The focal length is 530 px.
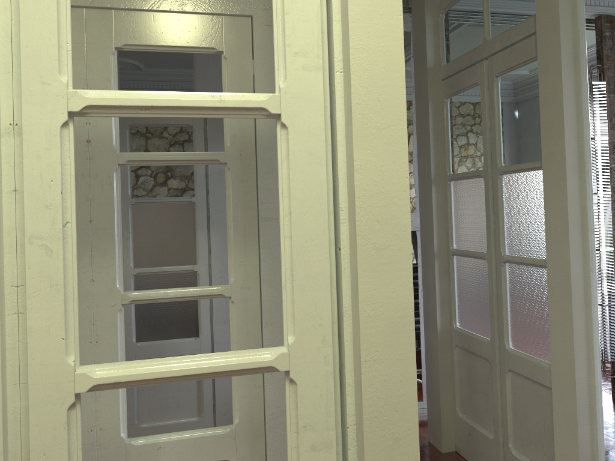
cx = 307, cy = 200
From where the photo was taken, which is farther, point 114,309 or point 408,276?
point 114,309

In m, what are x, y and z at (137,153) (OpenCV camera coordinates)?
(-0.54, -0.15, 1.68)

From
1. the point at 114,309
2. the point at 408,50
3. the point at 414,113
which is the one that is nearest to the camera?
the point at 114,309

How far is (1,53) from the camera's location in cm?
83

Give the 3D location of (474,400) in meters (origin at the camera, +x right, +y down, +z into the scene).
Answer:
(0.92, 1.10, 2.92)

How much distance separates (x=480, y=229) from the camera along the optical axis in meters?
2.81

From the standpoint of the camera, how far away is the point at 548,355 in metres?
2.32

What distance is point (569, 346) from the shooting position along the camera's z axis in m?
2.06

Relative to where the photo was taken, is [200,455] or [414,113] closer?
[200,455]

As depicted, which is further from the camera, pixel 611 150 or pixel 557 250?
pixel 611 150

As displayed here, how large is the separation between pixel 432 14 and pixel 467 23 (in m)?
0.34

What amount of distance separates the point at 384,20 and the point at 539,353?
198 cm

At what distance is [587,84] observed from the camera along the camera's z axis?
6.81 ft

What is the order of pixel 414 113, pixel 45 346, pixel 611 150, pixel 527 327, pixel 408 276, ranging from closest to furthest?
pixel 45 346
pixel 408 276
pixel 527 327
pixel 414 113
pixel 611 150

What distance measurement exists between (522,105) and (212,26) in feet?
4.86

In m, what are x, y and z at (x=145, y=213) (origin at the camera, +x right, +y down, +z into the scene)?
(-0.96, 0.07, 3.13)

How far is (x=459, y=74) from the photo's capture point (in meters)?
2.94

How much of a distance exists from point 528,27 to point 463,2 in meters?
0.64

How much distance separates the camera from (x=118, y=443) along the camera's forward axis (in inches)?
64.3

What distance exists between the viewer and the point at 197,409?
10.4ft

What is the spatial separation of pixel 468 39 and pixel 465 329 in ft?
5.25

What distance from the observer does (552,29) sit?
2096 mm

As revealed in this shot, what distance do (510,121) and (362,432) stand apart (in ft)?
6.60
